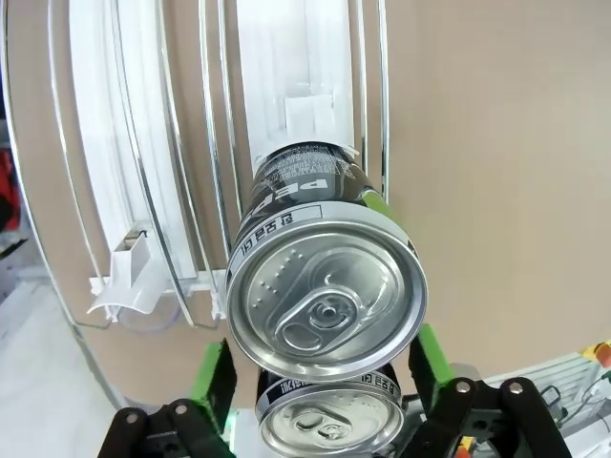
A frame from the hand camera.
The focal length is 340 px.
- Guess how far pixel (34,164) is from the lens. Measure in cm. Leave out the unit.
= 20.1
- What is the depth value of pixel (122,373), in cm? Leave out the unit.
= 30.3
- So which is further, the Pepsi can at (326,301) or pixel (134,383)?
= pixel (134,383)
- Pixel (321,94) — depth, in cm? Leave out the unit.
= 19.6
- Along the viewing direction, how far away is pixel (536,437), in cm? Leave out the unit.
= 6.9
- Checking: how far is pixel (463,90) from my camera right now, in cm? Leave out the unit.
= 20.2
- What's the range from the camera to pixel (172,63), in cm? Leave out the unit.
= 18.1
